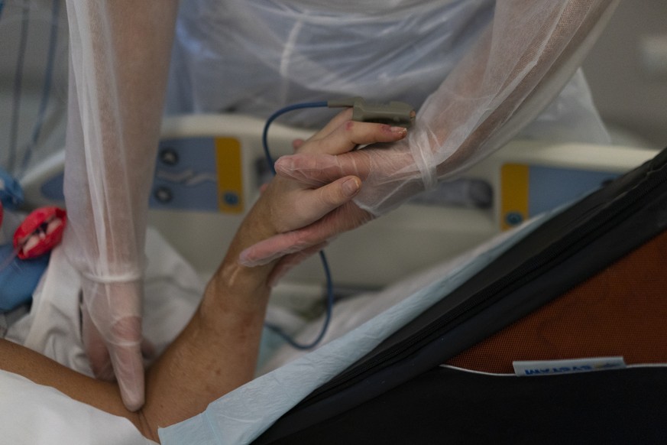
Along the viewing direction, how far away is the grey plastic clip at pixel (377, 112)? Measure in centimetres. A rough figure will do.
about 72 centimetres
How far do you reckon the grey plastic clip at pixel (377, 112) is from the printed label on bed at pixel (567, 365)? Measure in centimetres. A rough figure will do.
about 21 centimetres
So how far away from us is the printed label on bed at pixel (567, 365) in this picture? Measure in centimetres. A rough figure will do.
about 67 centimetres
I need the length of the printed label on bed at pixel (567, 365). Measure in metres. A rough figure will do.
about 0.07 metres
